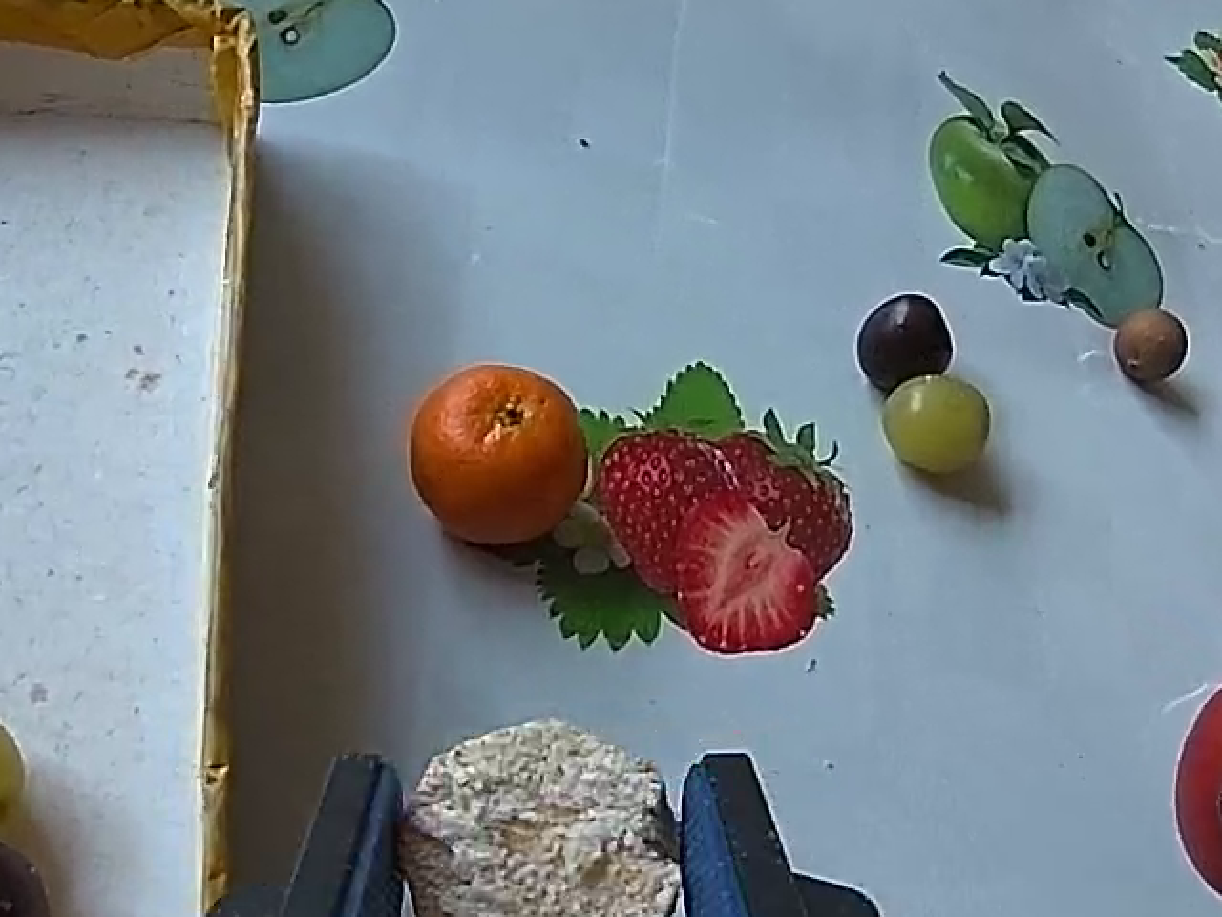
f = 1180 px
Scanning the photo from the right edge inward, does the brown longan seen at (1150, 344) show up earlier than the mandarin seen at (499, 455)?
yes
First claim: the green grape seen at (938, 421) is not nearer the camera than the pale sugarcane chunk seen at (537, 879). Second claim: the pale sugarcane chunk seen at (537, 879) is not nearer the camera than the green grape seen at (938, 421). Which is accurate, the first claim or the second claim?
the first claim
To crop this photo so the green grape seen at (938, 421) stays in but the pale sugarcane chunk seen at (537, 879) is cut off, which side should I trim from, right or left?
left
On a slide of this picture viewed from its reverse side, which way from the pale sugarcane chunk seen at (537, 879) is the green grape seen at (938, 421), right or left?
left
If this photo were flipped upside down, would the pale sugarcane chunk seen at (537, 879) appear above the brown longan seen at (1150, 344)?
yes
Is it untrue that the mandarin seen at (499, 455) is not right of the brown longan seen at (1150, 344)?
no
